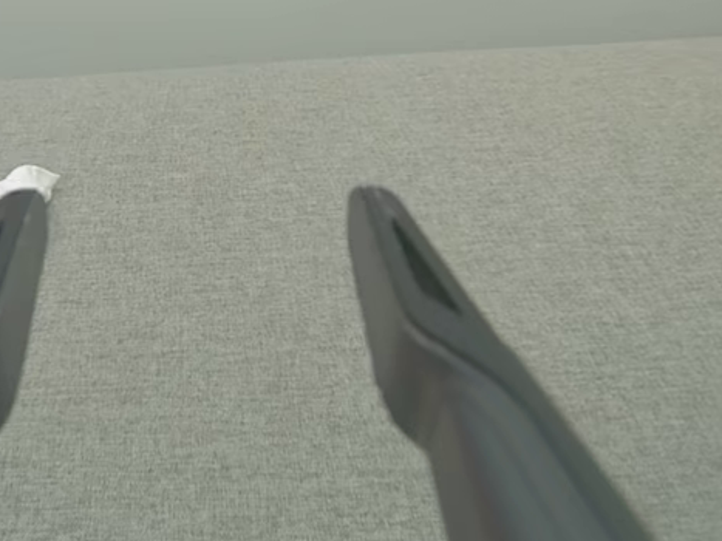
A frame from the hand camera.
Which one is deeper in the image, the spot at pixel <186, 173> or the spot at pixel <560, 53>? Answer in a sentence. That's the spot at pixel <560, 53>.
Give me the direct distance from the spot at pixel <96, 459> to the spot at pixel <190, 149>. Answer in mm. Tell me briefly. Looks like 172 millimetres.
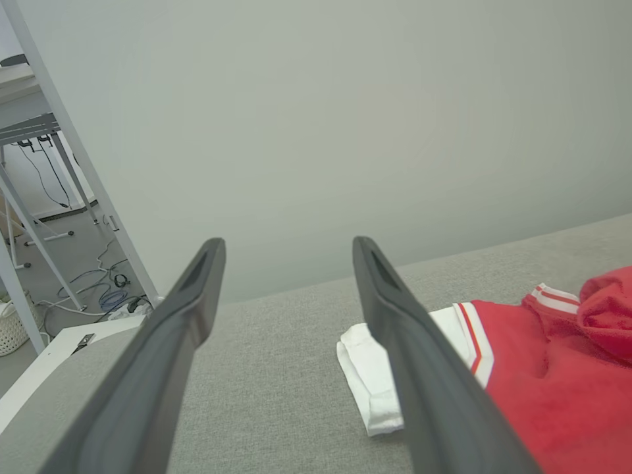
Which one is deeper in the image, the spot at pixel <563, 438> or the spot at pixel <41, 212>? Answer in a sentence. That's the spot at pixel <41, 212>.
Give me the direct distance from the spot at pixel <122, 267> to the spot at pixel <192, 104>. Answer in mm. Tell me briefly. Looks like 1266 millimetres.
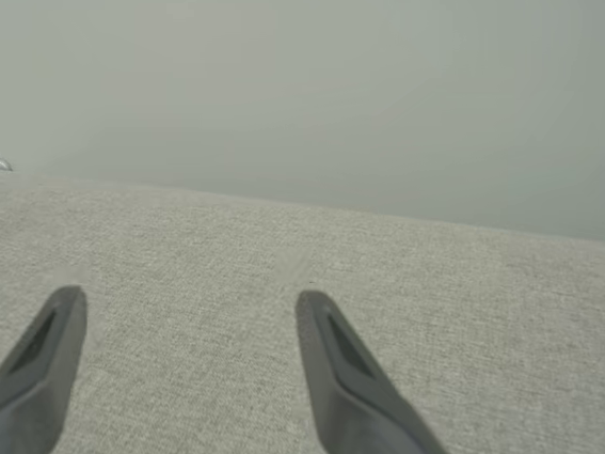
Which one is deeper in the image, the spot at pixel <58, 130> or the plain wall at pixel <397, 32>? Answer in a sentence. That's the spot at pixel <58, 130>.
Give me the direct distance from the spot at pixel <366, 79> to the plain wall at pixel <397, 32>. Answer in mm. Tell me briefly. Looks like 46 millimetres.
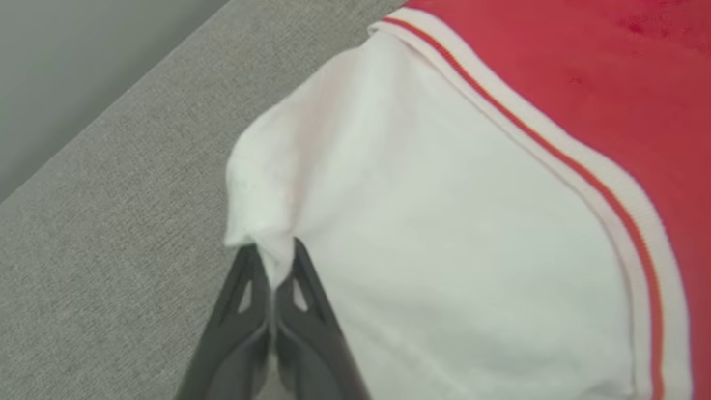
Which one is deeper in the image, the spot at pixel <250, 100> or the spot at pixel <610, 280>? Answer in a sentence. That's the spot at pixel <250, 100>.
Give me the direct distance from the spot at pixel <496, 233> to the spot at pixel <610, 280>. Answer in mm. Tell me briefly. Looks like 33 millimetres.
